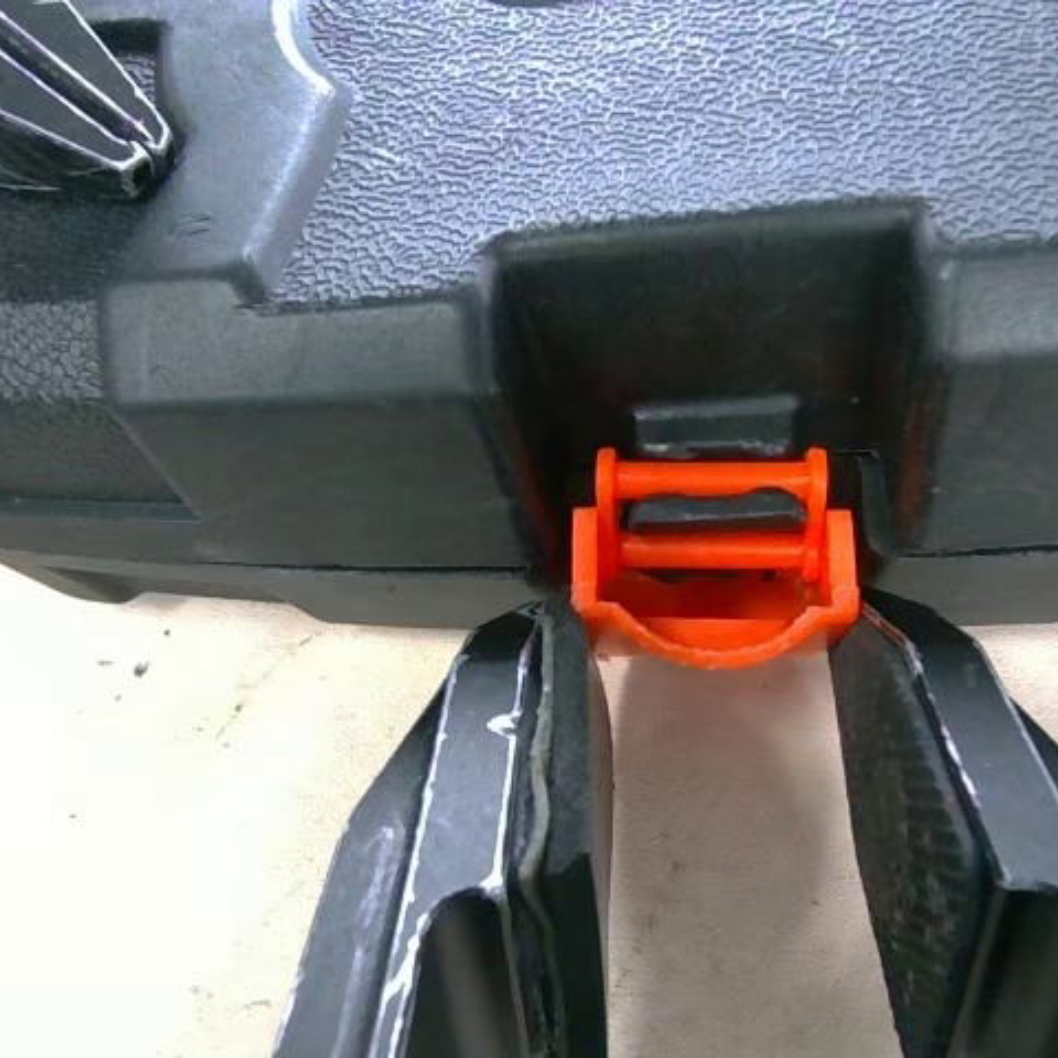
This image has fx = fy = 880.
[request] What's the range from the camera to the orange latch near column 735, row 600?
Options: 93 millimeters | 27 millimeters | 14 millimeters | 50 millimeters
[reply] 93 millimeters
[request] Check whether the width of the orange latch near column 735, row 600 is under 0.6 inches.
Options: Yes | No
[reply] No
